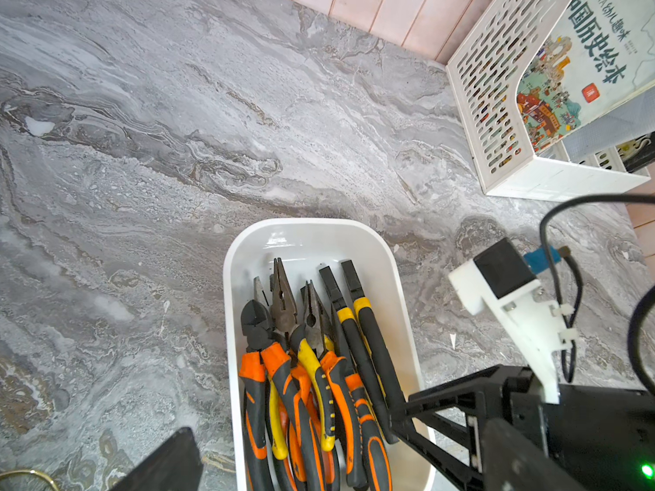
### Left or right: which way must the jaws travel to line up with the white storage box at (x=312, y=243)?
left

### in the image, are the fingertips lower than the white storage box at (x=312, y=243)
yes

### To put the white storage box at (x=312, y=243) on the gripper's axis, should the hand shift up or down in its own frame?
down

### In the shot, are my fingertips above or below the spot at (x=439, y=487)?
above

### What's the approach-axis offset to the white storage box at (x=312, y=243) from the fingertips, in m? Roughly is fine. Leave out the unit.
0.23

